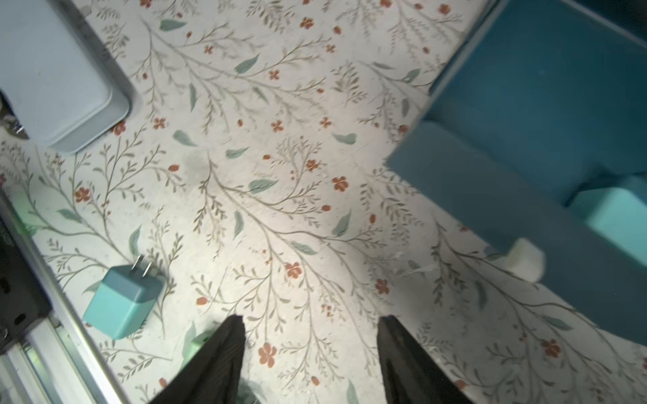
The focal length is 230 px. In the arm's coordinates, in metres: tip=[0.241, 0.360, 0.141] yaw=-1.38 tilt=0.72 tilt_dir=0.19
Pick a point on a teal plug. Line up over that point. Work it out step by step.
Teal plug: at (129, 291)
Where the gripper would land: (316, 291)
Offset right in the picture ≈ -0.160 m
Offset up in the picture ≈ 0.001 m
Picture right, in the arm's axes = (cos(yaw), sin(yaw)) = (cos(-1.38), sin(-1.38)) = (0.190, -0.982)
Picture up, in the arm's axes = (-sin(yaw), cos(yaw)) = (0.982, 0.190)
Move = offset right × picture right + offset up × picture up = -0.160 × (0.190, -0.982) + 0.001 × (0.982, 0.190) = (-0.029, 0.157) m
Target = tip + move = (0.241, 0.360) + (-0.029, 0.157) = (0.212, 0.517) m
Length of the move = √((-0.029)² + 0.157²) = 0.160 m
Lined up already (within 0.02 m)? 0.160 ≥ 0.02, so no
